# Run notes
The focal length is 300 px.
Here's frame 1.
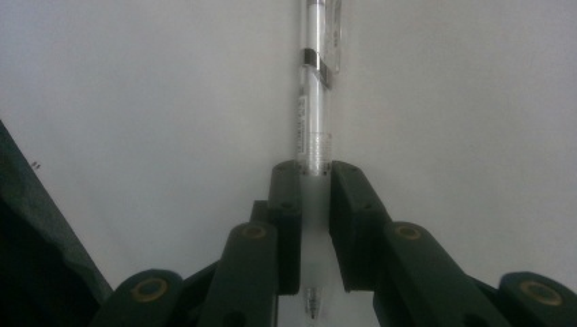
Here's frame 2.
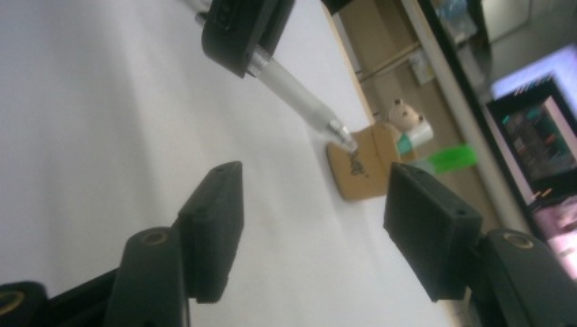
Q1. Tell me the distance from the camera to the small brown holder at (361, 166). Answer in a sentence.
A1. It's about 304 mm away.

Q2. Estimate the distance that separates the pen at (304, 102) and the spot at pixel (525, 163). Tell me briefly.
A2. About 1700 mm.

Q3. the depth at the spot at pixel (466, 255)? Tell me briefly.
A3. Around 70 mm.

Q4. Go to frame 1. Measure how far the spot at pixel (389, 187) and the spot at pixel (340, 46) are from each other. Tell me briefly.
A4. Close to 54 mm.

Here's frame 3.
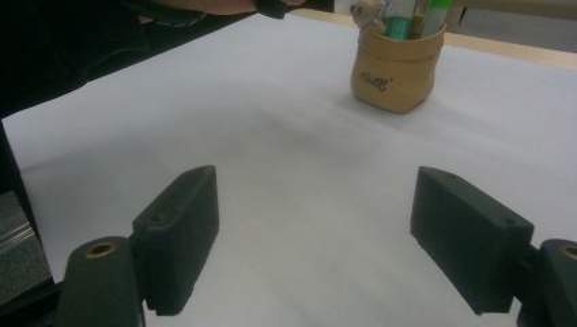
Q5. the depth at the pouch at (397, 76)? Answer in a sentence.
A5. The depth is 278 mm.

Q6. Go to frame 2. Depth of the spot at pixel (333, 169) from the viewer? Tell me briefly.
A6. Somewhere near 324 mm.

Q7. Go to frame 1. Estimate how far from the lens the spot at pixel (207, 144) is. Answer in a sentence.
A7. I'd say 111 mm.

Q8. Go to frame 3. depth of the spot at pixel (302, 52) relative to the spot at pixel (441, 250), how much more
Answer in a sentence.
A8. My estimate is 363 mm.

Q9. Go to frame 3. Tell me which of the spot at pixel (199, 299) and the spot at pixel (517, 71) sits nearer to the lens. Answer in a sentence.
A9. The spot at pixel (199, 299) is in front.

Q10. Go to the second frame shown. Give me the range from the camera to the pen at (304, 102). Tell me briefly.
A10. Somewhere near 134 mm.

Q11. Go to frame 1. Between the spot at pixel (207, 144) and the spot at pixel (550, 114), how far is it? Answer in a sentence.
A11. The distance is about 131 mm.

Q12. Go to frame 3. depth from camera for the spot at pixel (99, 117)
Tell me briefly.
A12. Roughly 375 mm from the viewpoint.

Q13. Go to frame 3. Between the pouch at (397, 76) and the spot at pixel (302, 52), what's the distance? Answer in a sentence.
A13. It comes to 207 mm.

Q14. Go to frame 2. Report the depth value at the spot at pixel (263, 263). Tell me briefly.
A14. Somewhere near 207 mm.

